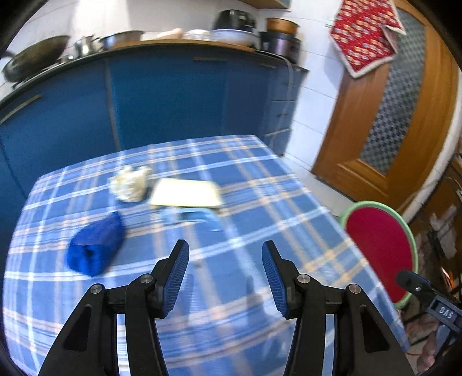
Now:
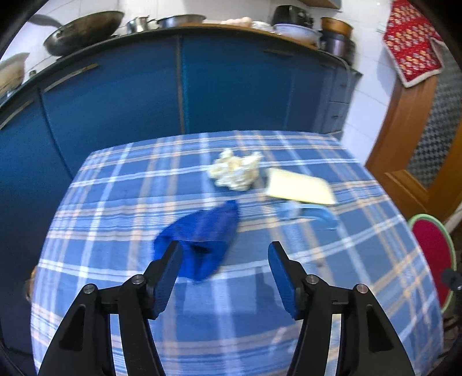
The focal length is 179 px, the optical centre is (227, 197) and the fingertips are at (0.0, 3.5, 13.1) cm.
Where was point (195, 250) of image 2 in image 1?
[87, 253]
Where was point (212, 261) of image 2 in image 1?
[98, 261]
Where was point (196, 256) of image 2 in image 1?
[88, 258]
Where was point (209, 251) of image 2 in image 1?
[93, 253]
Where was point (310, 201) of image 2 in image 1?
[191, 205]
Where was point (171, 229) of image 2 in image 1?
[75, 237]
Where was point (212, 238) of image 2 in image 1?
[95, 242]
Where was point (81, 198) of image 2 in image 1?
[30, 219]
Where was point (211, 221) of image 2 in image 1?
[98, 229]
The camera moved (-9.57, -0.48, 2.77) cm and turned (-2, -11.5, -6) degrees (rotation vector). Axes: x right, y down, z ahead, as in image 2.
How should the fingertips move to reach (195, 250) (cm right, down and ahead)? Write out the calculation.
Match in image 1: (87, 253)
Lens distortion: too large to triangulate
Estimated depth ≈ 13.9 cm
Right of the camera ≈ -2.6 cm
Down from the camera ≈ 4.3 cm
From the fingertips = (right, down, depth) - fingertips = (-2.6, 4.3, 13.9) - (0.0, 3.5, 13.1) = (-2.6, 0.8, 0.8) cm
Between the fingers? maybe
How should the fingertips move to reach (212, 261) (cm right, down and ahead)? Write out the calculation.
Match in image 1: (98, 261)
Lens distortion: too large to triangulate
Estimated depth ≈ 13.6 cm
Right of the camera ≈ -1.2 cm
Down from the camera ≈ 5.0 cm
From the fingertips = (right, down, depth) - fingertips = (-1.2, 5.0, 13.6) - (0.0, 3.5, 13.1) = (-1.2, 1.5, 0.5) cm
Between the fingers? maybe
